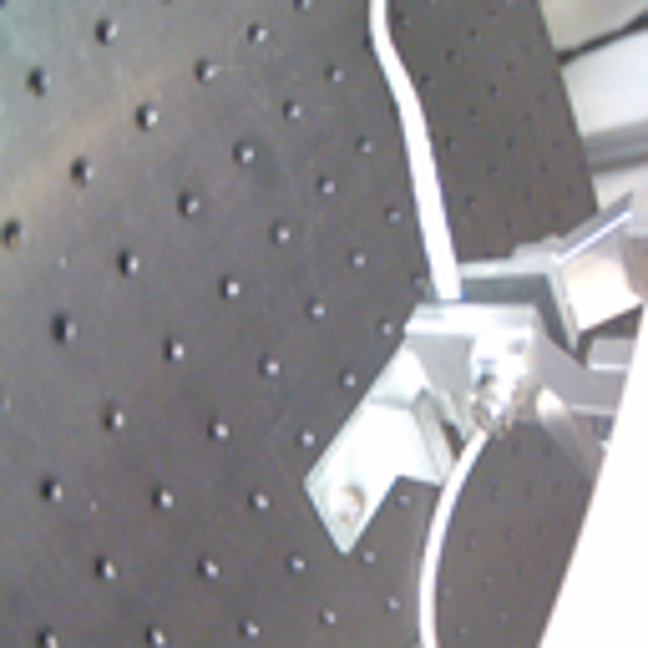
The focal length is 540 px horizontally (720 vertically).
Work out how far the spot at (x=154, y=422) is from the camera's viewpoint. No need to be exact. 6 inches
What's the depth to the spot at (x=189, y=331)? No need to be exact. 7 inches
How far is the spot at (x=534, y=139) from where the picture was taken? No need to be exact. 11 inches
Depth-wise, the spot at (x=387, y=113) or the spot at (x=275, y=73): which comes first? the spot at (x=275, y=73)
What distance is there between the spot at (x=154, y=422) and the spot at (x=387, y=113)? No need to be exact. 5 inches
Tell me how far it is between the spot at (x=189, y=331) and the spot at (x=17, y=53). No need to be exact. 3 inches
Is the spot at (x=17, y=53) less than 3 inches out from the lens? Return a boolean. false
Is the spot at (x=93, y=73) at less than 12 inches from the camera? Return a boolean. true
